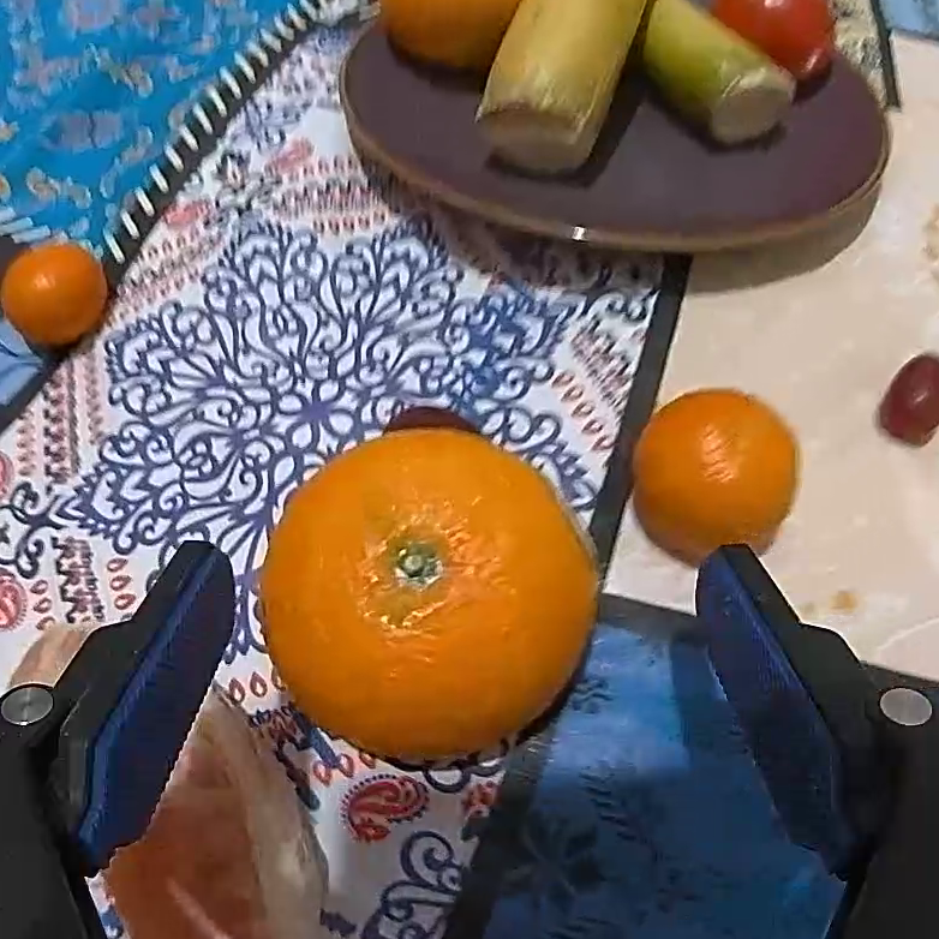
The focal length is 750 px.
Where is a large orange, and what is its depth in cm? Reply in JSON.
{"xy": [430, 591], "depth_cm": 11.6}
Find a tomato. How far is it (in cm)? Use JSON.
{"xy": [775, 17], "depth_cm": 22.5}
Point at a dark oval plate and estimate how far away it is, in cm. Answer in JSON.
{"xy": [724, 177], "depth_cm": 22.1}
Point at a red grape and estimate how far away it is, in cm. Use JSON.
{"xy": [919, 399], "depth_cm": 16.9}
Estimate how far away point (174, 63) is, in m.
0.292
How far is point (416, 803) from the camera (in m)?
0.131
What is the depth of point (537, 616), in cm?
11.9
